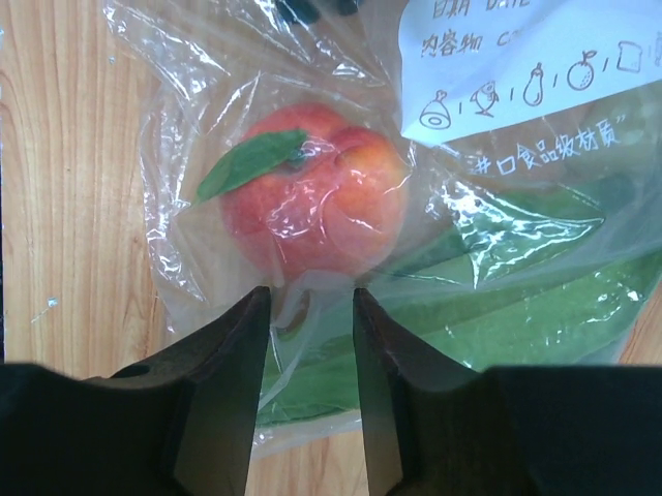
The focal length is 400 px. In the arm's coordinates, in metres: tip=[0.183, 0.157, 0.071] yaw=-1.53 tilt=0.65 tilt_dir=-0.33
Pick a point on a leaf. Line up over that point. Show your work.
Leaf: pixel (261, 154)
Going straight down, the gripper lands at: (284, 255)
Gap right in the image ≈ -0.012 m
Gap up in the image ≈ 0.051 m
Image right, in the arm's axes = (cos(yaw), sin(yaw)) = (cos(-1.53), sin(-1.53)) = (0.041, -0.999)
Image up, in the arm's axes = (-sin(yaw), cos(yaw)) = (0.999, 0.041)
Move = gap right × image right + gap up × image up = -0.012 × (0.041, -0.999) + 0.051 × (0.999, 0.041) = (0.050, 0.014) m
New position = tip + move = (0.183, 0.157) + (0.050, 0.014) = (0.233, 0.171) m
Distance to move = √(0.050² + 0.014²) = 0.052 m
Lined up to begin with (within 0.02 m)? 0.052 ≥ 0.02, so no
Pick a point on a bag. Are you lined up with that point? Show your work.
Bag: pixel (449, 157)
Going straight down, the gripper lands at: (284, 255)
Gap right in the image ≈ 0.086 m
Gap up in the image ≈ 0.048 m
Image right, in the arm's axes = (cos(yaw), sin(yaw)) = (cos(-1.53), sin(-1.53)) = (0.041, -0.999)
Image up, in the arm's axes = (-sin(yaw), cos(yaw)) = (0.999, 0.041)
Move = gap right × image right + gap up × image up = 0.086 × (0.041, -0.999) + 0.048 × (0.999, 0.041) = (0.051, -0.084) m
New position = tip + move = (0.183, 0.157) + (0.051, -0.084) = (0.234, 0.073) m
Distance to move = √(0.051² + (-0.084)²) = 0.098 m
Lined up (within 0.02 m)? 0.098 ≥ 0.02, so no
